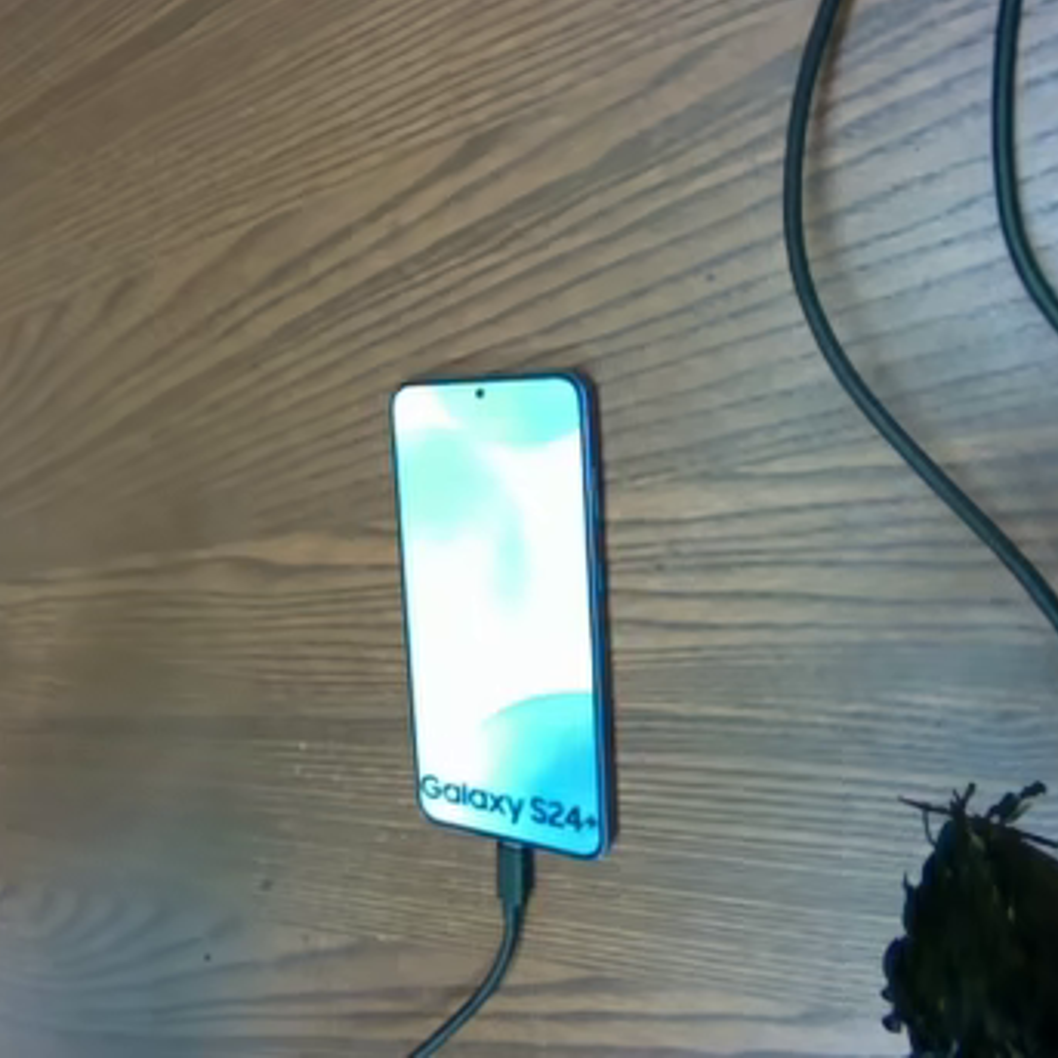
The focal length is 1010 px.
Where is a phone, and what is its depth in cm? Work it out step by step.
Position in the image: (495, 436)
Edges: (490, 376), (520, 841)
Size in the image = √((520 − 490)² + (841 − 376)²) = 466 px
Actual size ≈ 15.8 cm
Distance from the camera = focal length × actual size ÷ size in the image = 1010 × 15.8 ÷ 466 = 34.2 cm
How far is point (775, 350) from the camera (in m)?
0.281
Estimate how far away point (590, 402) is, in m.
0.313
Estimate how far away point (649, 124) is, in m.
0.292
